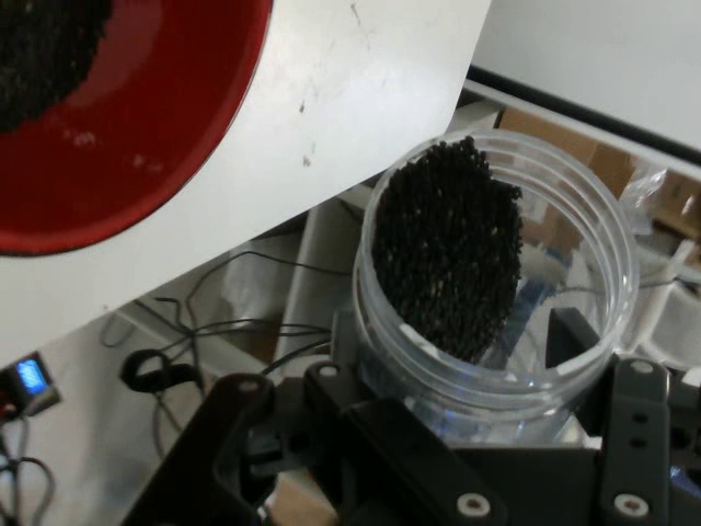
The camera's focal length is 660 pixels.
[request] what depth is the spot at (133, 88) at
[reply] About 256 millimeters.
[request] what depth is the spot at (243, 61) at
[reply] About 256 millimeters.
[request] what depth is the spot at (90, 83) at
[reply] About 252 millimeters.
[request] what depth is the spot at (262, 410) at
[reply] About 137 millimeters.
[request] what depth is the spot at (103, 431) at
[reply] About 1398 millimeters.
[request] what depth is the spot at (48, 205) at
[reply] About 219 millimeters.
